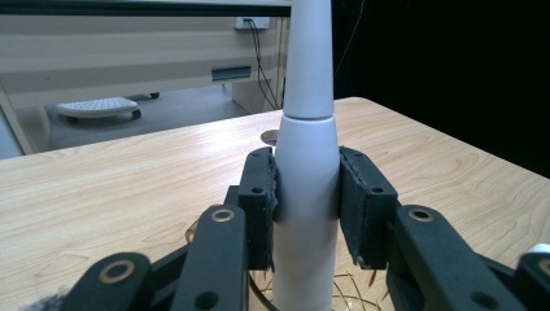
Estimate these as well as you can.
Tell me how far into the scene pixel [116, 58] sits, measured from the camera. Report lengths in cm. 110.0 centimeters
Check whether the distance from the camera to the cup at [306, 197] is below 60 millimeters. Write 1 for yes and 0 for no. 0
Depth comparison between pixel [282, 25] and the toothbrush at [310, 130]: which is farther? Pixel [282, 25]
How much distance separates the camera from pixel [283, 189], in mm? 95 millimeters
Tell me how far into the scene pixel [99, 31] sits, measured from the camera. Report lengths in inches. 40.5 inches
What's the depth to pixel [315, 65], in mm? 88 millimeters
